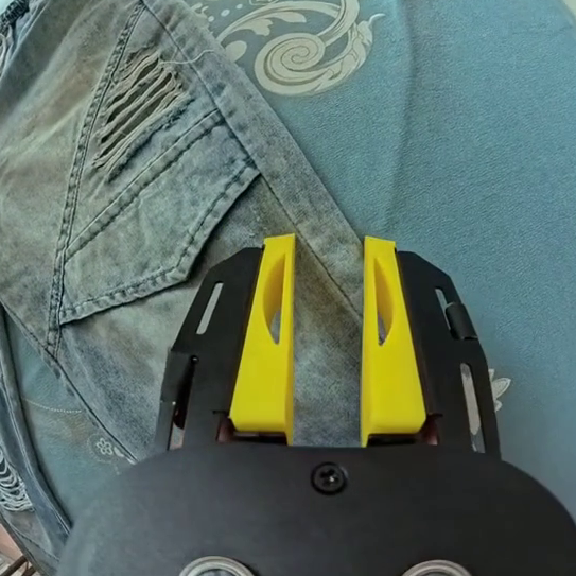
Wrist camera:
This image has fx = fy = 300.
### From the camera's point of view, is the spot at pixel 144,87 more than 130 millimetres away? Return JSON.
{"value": true}

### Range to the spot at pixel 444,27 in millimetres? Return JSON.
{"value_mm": 170}

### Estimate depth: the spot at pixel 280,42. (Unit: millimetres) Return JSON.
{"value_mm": 194}

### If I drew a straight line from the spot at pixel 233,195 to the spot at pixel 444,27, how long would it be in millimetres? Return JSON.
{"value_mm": 236}

